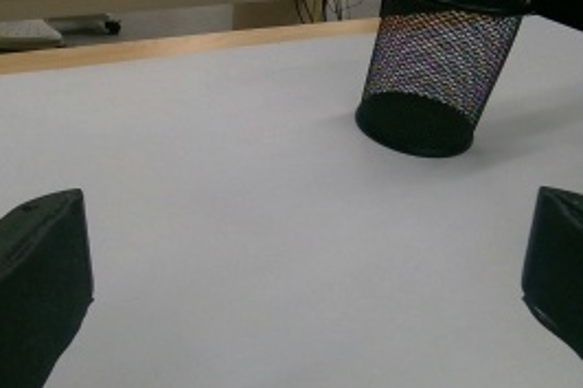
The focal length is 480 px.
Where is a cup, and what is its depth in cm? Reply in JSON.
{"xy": [452, 14], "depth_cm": 26.2}
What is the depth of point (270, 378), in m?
0.175
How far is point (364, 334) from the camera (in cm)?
19.4
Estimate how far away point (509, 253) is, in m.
0.242
